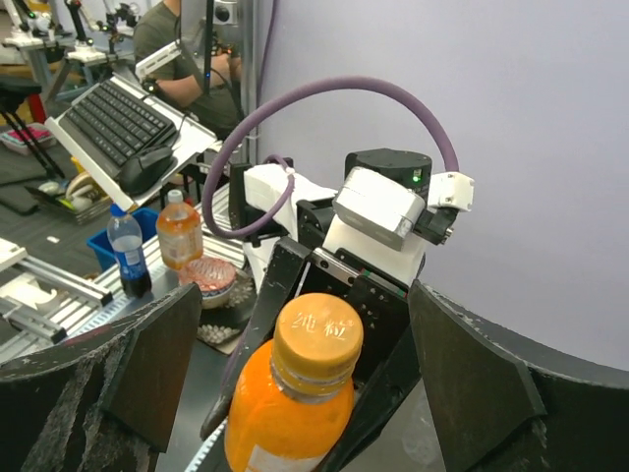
What is the depth value of the bottle at x=291, y=407?
A. 26 cm
B. 18 cm
B. 18 cm

Is the separation between the amber cap at x=317, y=341 and the tool tip below 4 cm?
A. Yes
B. No
A. Yes

